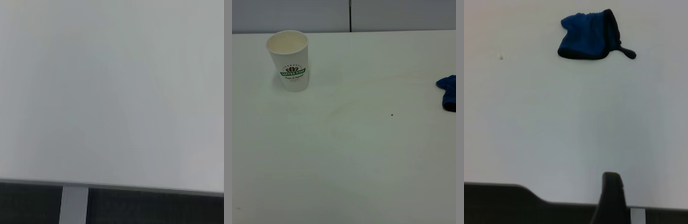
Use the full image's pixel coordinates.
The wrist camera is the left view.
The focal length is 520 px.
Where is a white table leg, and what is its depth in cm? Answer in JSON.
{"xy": [71, 219], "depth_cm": 116.2}
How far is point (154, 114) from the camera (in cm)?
48.8
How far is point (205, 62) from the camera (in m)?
0.511
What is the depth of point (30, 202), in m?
1.201
